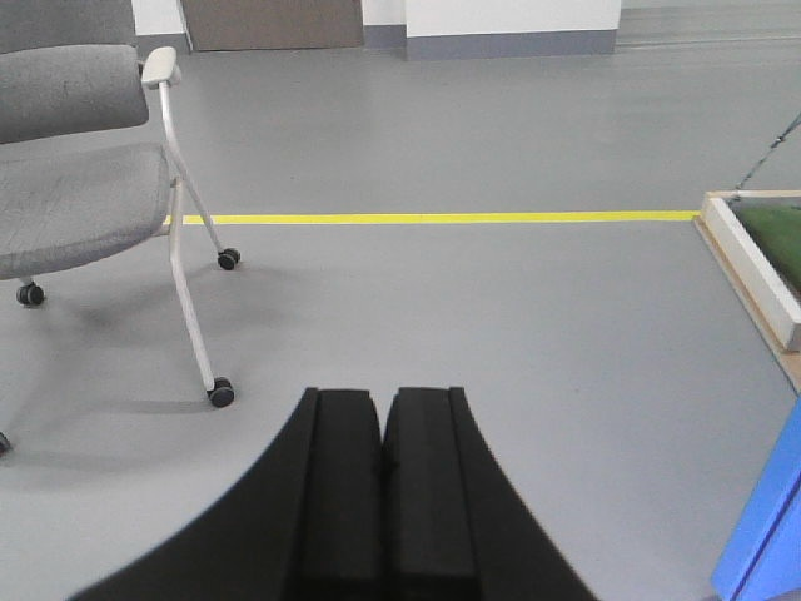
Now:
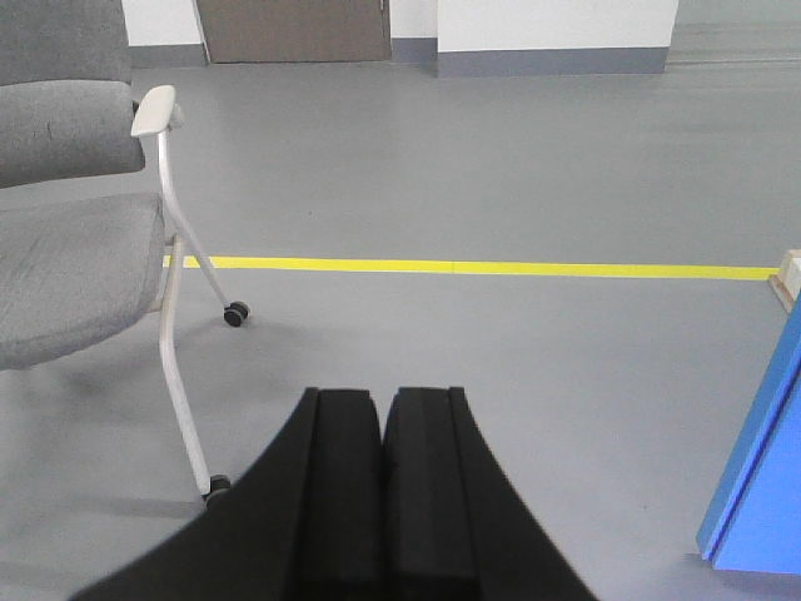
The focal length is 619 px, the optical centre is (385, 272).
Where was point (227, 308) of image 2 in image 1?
[221, 253]
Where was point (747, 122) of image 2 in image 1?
[685, 92]
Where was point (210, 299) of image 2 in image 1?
[206, 250]
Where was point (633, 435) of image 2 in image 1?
[569, 338]
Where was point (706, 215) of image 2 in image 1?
[643, 170]
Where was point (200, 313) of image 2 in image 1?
[197, 261]
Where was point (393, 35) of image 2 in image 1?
[365, 23]
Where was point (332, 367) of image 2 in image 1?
[314, 298]
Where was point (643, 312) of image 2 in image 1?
[583, 247]
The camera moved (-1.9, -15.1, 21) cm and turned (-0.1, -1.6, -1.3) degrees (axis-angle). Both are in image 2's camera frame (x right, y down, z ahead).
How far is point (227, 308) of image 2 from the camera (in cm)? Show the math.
In image 1: (221, 253)
Lens distortion: small
With the camera's turn undone = (221, 253) rotated by (0.1, 1.6, 1.3) degrees = (240, 249)
Shift in y = 249 − 308 = -59 px
Pixels from centre = 249 − 272 = -23 px
Depth = (focal length × move down − pixels from centre × move ahead) / shift = (619 × (-15.1) − (-23) × 21) / (-59) = (-9346.9 − (-483)) / (-59) = -8863.9 / (-59) = 150.2 cm
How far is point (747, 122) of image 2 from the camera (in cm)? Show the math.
In image 1: (685, 92)
Lens distortion: small
With the camera's turn undone = (685, 92) rotated by (0.1, 1.6, 1.3) degrees = (711, 95)
Shift in x = 711 − 747 = -36 px
Pixels from centre = 711 − 385 = 326 px
Depth = (focal length × move right − pixels from centre × move ahead) / shift = (619 × (-1.9) − 326 × 21) / (-36) = (-1176.1 − 6846) / (-36) = -8022.1 / (-36) = 222.8 cm
